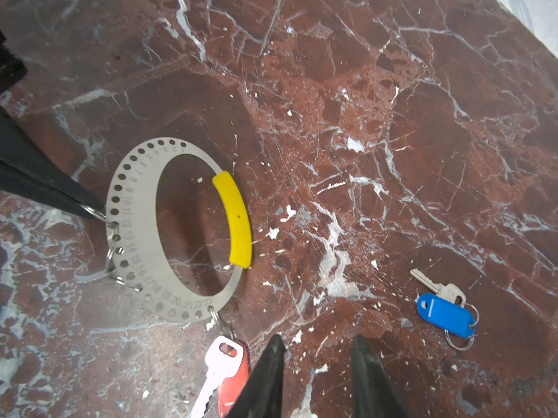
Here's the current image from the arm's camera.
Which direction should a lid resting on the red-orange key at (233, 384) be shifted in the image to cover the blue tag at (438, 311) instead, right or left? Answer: Right.
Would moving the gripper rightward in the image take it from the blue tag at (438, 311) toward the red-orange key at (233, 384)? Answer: No.
